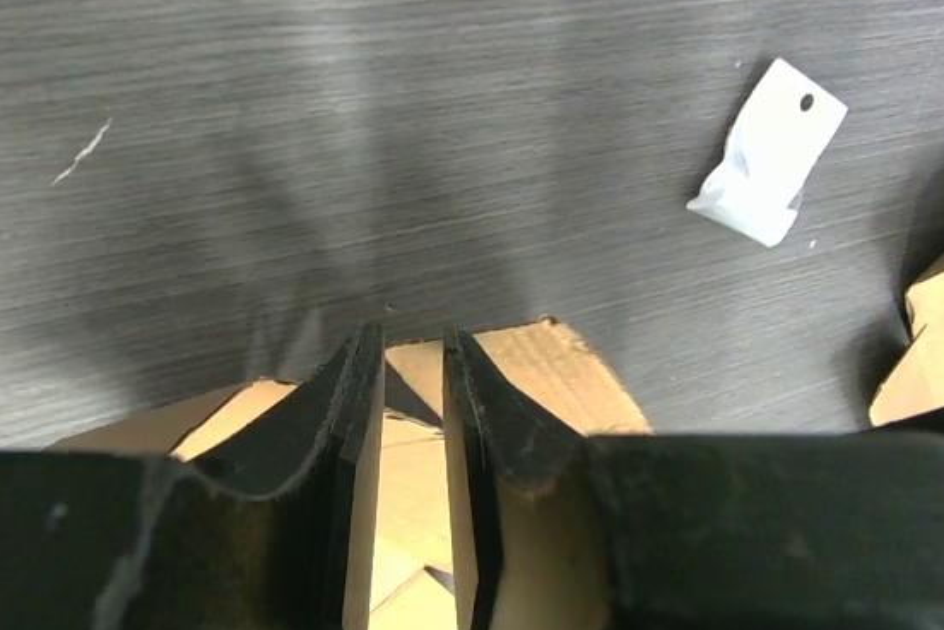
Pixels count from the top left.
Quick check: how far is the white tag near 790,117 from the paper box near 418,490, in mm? 213mm
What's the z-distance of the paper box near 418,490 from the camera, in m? 0.263m
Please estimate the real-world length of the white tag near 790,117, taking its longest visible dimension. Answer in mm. 66mm
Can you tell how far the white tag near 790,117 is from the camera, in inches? 10.7in
